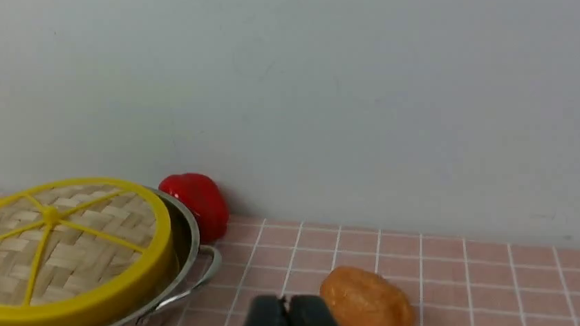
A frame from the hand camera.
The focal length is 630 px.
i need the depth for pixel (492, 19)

Maybe 24.2 inches.

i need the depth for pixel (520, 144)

Maybe 26.4 inches.

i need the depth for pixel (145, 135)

Maybe 30.9 inches.

